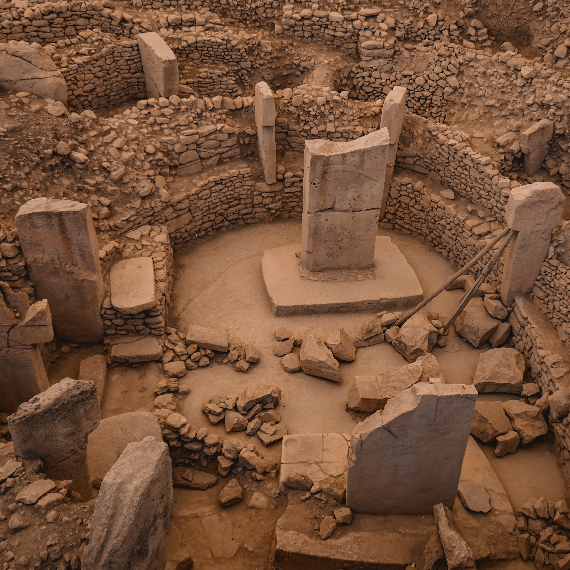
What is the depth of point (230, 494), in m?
6.246
